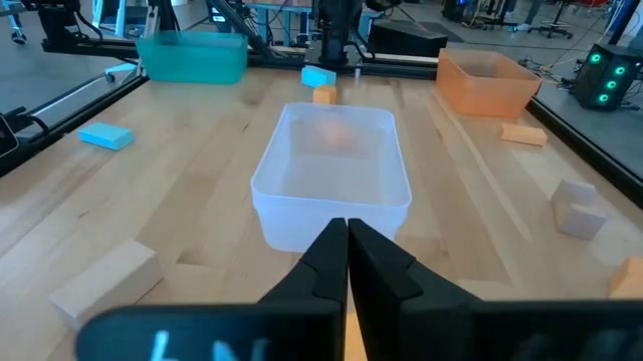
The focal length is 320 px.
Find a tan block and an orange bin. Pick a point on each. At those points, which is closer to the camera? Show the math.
Tan block: at (115, 282), depth ~ 22.5 cm
Orange bin: at (487, 86), depth ~ 53.6 cm
Depths: 22.5 < 53.6
Answer: tan block
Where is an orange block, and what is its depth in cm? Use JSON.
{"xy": [325, 94], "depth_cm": 55.9}
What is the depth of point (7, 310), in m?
0.226
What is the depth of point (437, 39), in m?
2.549
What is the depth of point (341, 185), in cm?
37.4
